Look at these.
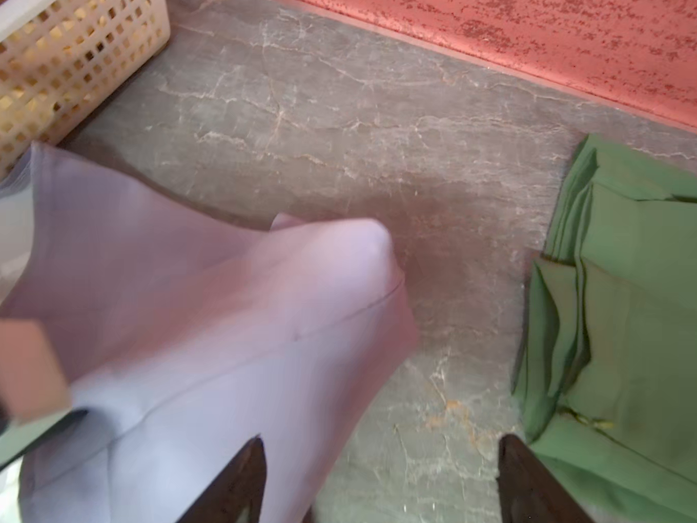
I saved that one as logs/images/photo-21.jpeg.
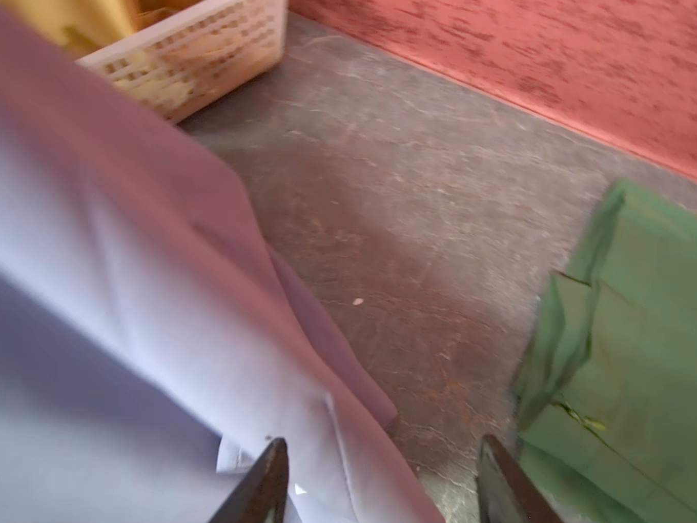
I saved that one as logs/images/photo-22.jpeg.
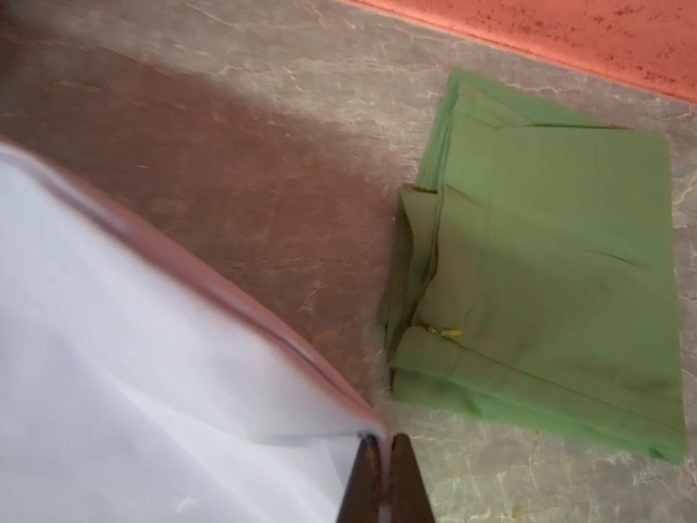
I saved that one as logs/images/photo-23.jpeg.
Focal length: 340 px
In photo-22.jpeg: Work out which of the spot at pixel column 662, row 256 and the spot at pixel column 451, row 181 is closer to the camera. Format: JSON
{"value": "spot at pixel column 662, row 256"}
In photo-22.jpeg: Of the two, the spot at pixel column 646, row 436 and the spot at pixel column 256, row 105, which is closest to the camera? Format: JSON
{"value": "spot at pixel column 646, row 436"}
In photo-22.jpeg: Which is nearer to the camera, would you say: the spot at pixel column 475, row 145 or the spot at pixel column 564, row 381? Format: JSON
{"value": "spot at pixel column 564, row 381"}
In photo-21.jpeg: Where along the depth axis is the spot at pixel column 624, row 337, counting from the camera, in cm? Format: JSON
{"value_cm": 21.6}
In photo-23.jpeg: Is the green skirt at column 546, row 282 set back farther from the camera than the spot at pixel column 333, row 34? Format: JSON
{"value": false}
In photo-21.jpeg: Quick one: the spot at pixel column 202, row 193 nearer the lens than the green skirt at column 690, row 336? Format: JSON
{"value": false}
